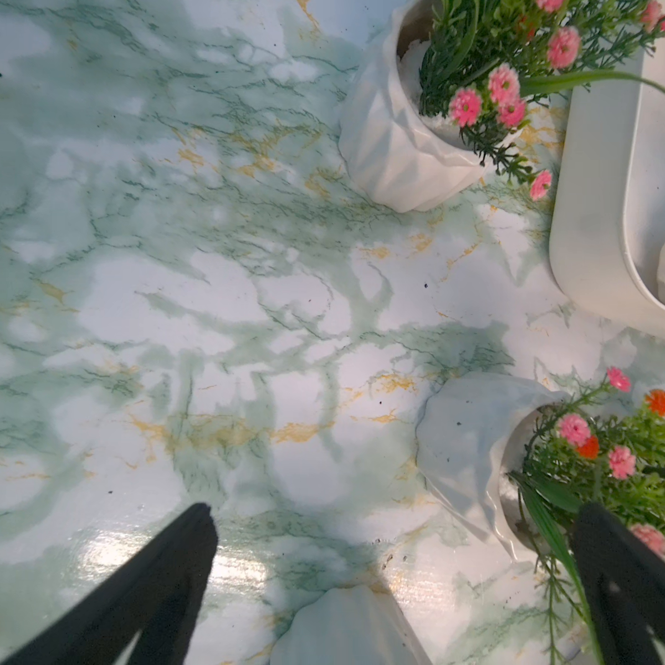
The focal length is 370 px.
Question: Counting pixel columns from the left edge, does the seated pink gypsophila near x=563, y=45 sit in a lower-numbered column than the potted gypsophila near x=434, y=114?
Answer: no

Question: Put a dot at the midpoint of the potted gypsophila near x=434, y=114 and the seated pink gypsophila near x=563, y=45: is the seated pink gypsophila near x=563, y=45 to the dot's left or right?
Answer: right

